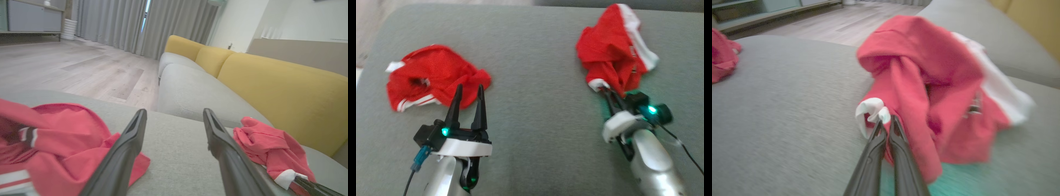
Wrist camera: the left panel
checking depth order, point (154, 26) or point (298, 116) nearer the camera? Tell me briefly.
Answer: That's point (298, 116).
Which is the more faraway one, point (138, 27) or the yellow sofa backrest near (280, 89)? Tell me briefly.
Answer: That would be point (138, 27).
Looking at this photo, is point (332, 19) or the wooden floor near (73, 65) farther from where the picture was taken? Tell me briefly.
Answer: The wooden floor near (73, 65), I'd say.
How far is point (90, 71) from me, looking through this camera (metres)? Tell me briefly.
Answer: Around 1.54 m.
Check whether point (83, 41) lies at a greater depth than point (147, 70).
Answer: Yes
